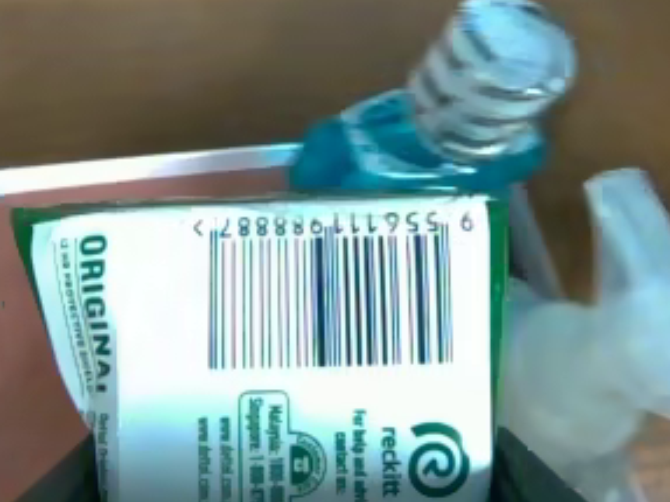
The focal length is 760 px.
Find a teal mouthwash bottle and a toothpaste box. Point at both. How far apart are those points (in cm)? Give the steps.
Teal mouthwash bottle: pixel (440, 136), depth: about 19.5 cm
Toothpaste box: pixel (274, 328), depth: about 8.0 cm
Offset across the image: about 4.8 cm
Depth offset = 19.5 - 8.0 = 11.5 cm
Straight-line distance = sqrt(offset across the image^2 + depth offset^2) = sqrt(4.8^2 + 11.5^2) = 12.5 cm
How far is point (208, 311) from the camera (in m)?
0.081
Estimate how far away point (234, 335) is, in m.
0.080
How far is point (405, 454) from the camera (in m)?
0.080
